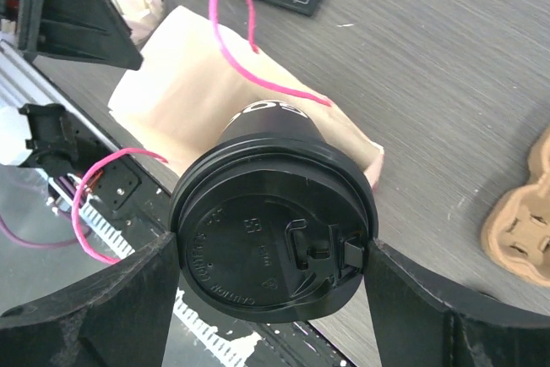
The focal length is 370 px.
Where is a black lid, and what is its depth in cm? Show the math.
Pixel: (275, 221)
Opposite edges: (169, 219), (370, 239)
Span in pixels = √((370 - 169)² + (239 - 219)²) = 202 px
True span ≈ 7.8 cm
Distance from the camera = focal length · true span / span in pixels = 370 · 7.8 / 202 = 14.3 cm
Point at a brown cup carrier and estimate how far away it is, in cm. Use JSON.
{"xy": [543, 231], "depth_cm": 44.5}
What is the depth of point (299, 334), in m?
0.525
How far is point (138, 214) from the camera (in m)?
0.592
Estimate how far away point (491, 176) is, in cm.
49.5
